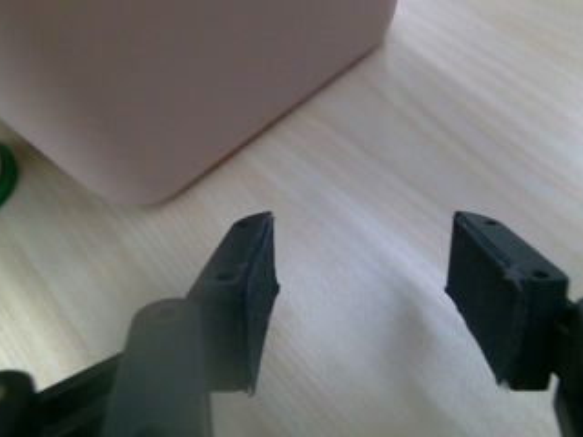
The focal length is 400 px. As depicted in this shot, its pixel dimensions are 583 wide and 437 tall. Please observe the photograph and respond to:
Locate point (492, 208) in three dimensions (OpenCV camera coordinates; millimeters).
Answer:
(77, -4, 145)

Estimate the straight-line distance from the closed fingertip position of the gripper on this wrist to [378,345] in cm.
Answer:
4.2

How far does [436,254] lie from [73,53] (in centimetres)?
12.3

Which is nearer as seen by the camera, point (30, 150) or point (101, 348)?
point (101, 348)

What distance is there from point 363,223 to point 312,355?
0.051 m

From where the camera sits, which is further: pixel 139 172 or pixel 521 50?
pixel 521 50

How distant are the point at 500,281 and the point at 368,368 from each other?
68 millimetres

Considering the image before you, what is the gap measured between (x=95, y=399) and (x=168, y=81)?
0.085 meters

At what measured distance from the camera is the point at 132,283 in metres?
0.145

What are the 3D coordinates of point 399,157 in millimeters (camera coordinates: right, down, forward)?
(44, -25, 157)

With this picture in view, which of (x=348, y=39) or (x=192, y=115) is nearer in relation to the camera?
(x=192, y=115)

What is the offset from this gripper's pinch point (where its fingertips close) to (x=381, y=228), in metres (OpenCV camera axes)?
(0.015, -0.003, 0.035)

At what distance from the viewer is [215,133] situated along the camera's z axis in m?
0.145

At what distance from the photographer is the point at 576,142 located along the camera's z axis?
152 millimetres

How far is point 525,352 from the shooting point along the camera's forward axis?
0.226ft

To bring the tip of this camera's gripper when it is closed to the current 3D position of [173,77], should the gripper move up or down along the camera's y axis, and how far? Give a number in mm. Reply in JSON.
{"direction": "up", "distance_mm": 47}

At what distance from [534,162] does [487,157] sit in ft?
0.062

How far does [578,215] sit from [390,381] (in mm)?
95

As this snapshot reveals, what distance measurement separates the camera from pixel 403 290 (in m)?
0.137

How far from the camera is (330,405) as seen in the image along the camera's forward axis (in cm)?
12.5

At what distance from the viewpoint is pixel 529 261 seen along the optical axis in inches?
2.82

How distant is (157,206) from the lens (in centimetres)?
15.6

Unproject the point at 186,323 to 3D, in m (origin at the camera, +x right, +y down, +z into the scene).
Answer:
(-0.017, 0.017, 0.066)

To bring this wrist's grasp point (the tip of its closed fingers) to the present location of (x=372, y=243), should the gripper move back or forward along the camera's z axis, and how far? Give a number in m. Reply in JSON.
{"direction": "forward", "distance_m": 0.033}

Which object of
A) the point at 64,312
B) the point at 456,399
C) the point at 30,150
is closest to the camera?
the point at 456,399

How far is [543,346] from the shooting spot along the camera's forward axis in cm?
6.8

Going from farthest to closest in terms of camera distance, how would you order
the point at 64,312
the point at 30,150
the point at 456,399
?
1. the point at 30,150
2. the point at 64,312
3. the point at 456,399
